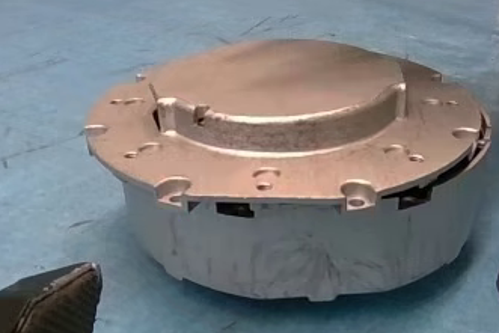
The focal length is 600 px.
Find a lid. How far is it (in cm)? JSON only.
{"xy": [290, 104], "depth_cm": 13.3}
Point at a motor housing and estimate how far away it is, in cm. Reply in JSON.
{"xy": [296, 235], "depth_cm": 11.9}
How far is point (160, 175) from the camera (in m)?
0.123
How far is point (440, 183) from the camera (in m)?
0.122
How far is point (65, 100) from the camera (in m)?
0.252
